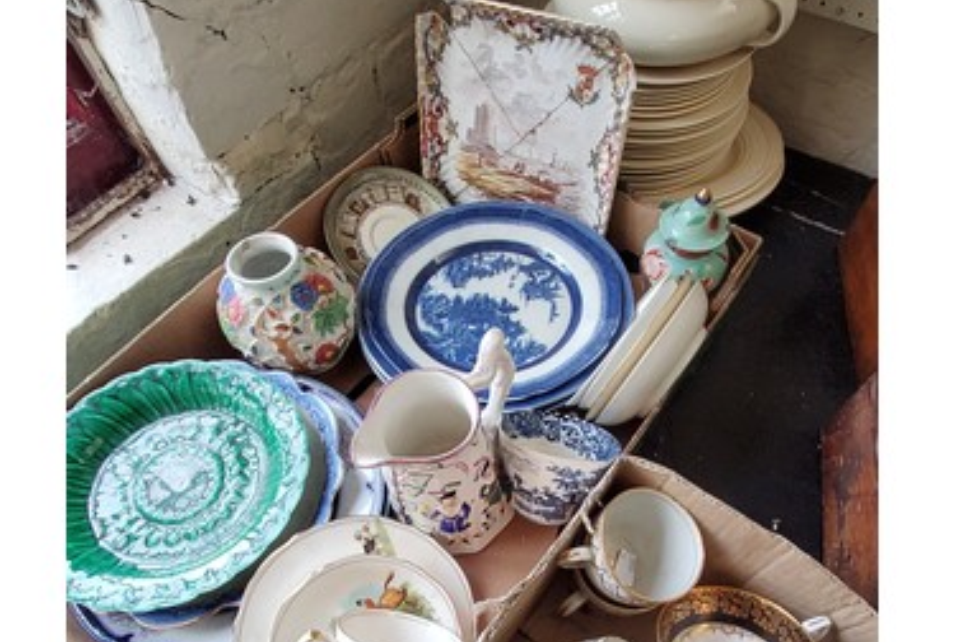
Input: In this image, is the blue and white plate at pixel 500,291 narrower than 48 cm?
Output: Yes.
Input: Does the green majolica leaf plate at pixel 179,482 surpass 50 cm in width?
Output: No.
